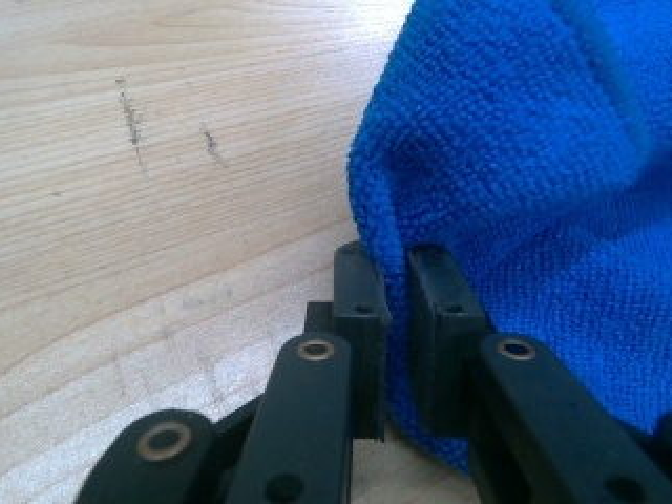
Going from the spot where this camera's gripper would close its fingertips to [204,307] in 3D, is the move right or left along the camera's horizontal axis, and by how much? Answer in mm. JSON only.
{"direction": "left", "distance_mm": 44}

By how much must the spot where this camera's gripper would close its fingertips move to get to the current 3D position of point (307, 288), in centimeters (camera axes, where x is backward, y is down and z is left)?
(-0.6, 0.2, 1.9)

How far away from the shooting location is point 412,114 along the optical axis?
0.089 m

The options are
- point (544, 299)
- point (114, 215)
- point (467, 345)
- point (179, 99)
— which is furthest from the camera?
point (179, 99)

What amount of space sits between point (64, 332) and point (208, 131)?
7.1 centimetres

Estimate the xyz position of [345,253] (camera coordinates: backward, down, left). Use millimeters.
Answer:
(-108, 0, -2)

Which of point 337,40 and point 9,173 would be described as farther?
point 337,40

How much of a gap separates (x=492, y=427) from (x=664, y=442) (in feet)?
0.072

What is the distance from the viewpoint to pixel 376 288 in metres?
0.086

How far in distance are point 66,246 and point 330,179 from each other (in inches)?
2.93

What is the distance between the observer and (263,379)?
10.8 cm

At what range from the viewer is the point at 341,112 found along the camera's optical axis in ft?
0.496

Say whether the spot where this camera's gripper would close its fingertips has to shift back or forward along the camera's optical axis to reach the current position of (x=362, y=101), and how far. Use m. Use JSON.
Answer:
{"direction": "forward", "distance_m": 0.041}

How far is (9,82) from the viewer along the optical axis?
0.147m

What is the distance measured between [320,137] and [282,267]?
4.7 centimetres

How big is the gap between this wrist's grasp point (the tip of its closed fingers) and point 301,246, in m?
0.026

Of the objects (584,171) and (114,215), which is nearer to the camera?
(584,171)

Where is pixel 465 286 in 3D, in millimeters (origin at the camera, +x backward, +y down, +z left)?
(-83, 6, -24)

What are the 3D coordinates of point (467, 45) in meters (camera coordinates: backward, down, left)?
(-0.086, -0.039, -0.025)

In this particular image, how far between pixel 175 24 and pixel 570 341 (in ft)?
0.542

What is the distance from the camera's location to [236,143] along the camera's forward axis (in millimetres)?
142

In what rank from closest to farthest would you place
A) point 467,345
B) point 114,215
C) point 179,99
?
point 467,345 → point 114,215 → point 179,99

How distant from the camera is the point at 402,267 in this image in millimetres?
95

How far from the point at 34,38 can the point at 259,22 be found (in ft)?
0.254

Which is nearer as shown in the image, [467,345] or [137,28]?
[467,345]

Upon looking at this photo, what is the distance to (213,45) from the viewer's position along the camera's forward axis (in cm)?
16.3

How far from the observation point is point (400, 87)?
0.294 feet
